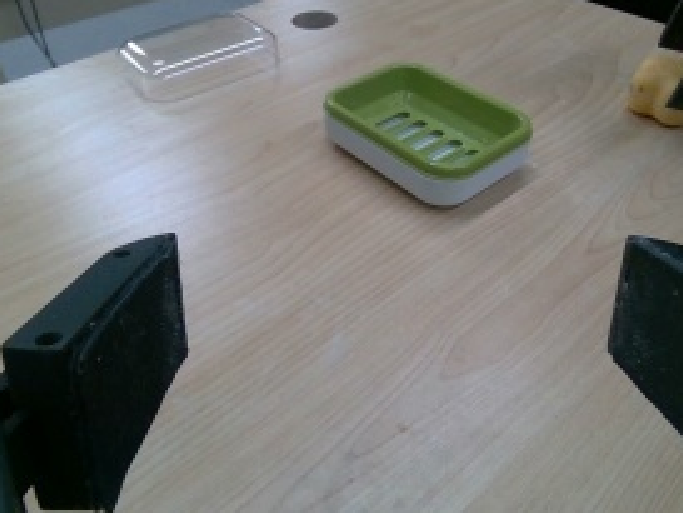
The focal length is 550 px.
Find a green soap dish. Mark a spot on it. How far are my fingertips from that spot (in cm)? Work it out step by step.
Where the fingertips would meet: pixel (391, 265), depth ~ 11.2 cm
Green soap dish: pixel (426, 128), depth ~ 40.1 cm
Ahead = object depth - fingertip depth = 40.1 - 11.2 = 28.9 cm
Right of the fingertips ~ 5.2 cm
Down from the fingertips ~ -9.6 cm
Total distance = sqrt(ahead**2 + right**2 + down**2) = sqrt(28.9**2 + 5.2**2 + (-9.6)**2) = 30.9 cm
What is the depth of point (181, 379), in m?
0.268
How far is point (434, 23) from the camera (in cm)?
56.2
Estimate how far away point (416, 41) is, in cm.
53.2
